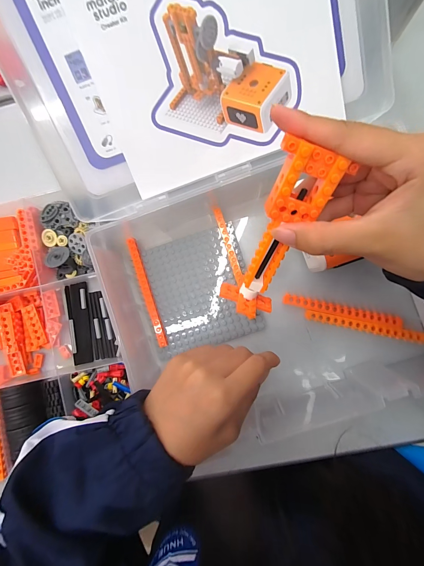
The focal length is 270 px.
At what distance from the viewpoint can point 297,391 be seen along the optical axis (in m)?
0.300

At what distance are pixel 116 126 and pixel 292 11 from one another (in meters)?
0.169

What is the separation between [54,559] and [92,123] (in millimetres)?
368

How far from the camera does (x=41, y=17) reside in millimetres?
209

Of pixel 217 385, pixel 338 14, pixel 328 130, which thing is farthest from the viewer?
pixel 338 14

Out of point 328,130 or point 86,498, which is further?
point 86,498

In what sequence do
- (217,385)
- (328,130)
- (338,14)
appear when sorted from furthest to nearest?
(338,14) → (217,385) → (328,130)

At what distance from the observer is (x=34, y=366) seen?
31.9 cm

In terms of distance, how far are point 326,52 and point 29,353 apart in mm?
420

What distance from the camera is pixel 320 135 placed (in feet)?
0.509

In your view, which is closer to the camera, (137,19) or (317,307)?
(137,19)

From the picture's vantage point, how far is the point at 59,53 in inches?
8.58

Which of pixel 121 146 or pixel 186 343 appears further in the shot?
pixel 186 343

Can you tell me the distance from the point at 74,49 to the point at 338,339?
0.359 m

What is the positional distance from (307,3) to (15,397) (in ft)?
1.469

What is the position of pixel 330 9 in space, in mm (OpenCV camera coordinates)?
(95, -219, 220)

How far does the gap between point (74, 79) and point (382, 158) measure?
0.788ft

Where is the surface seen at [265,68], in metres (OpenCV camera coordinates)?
(0.045, -0.180, 0.232)

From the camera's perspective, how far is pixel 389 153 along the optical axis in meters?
0.147

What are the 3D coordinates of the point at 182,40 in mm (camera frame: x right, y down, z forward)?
(-23, -194, 220)

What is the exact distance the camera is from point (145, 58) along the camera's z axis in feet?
0.725

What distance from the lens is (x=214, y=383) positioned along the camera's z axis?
0.203 m

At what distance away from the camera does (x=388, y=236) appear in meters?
0.161
